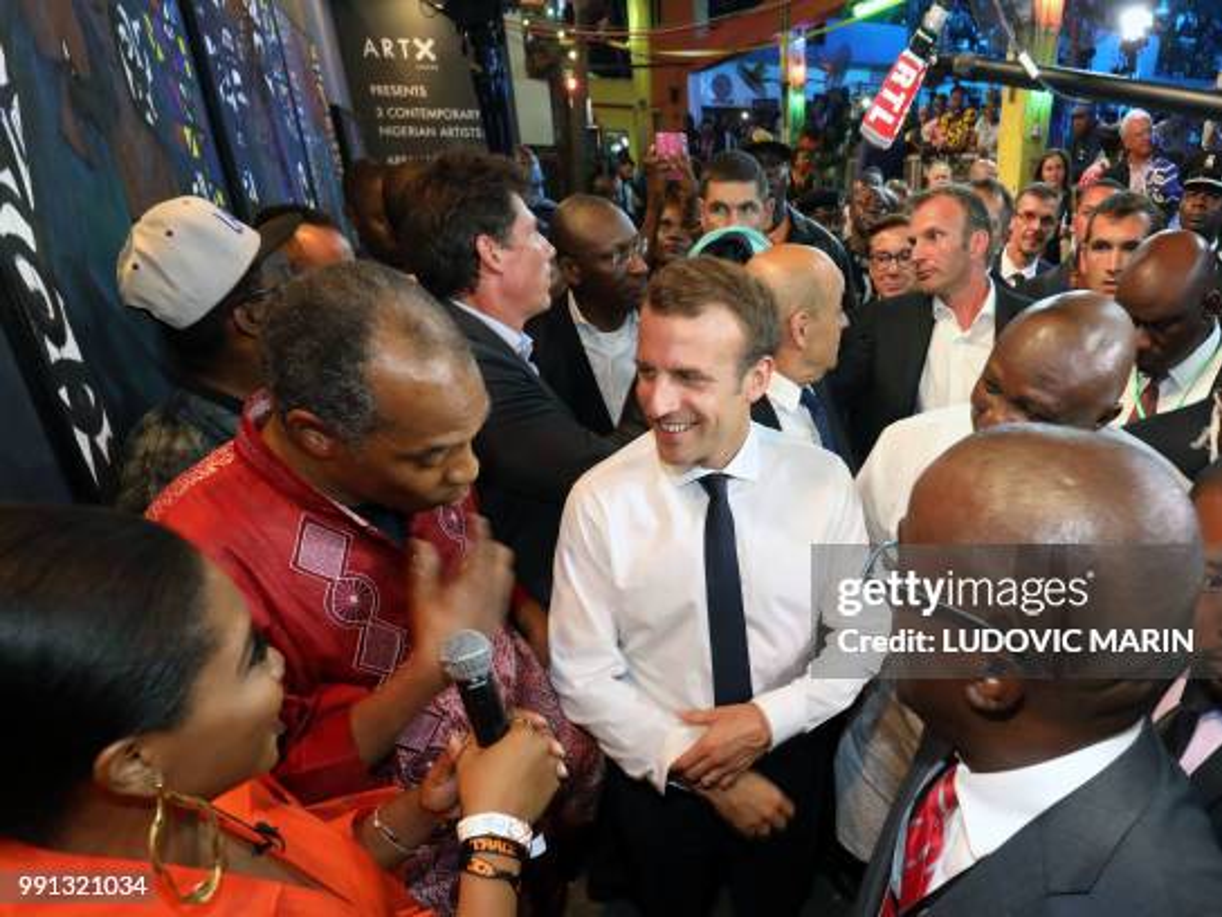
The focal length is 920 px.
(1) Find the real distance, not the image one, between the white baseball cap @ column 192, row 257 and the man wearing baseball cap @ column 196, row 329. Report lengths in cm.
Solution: 9.7
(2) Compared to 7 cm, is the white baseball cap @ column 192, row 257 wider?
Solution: Yes
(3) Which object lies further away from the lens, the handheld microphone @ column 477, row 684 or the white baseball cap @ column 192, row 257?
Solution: white baseball cap
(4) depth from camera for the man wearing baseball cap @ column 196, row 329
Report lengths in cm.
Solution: 126.5
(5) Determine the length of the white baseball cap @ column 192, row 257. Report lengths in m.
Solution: 0.263
